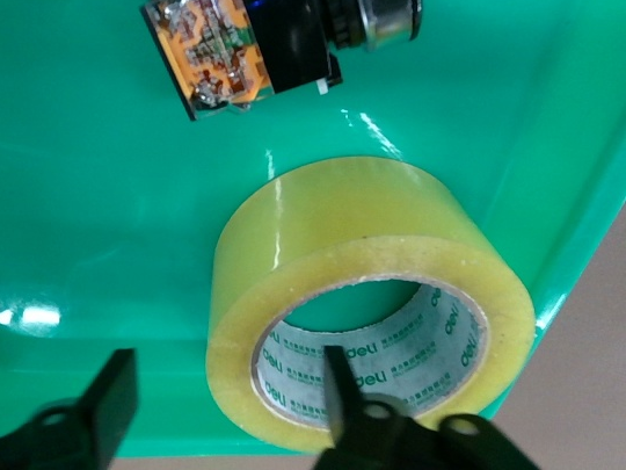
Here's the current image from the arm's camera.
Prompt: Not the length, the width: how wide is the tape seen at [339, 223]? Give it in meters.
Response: The tape seen at [339, 223]: about 0.093 meters.

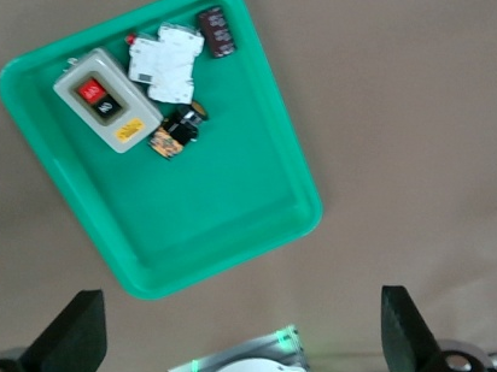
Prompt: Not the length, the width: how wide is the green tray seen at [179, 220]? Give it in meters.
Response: The green tray seen at [179, 220]: about 0.261 meters.

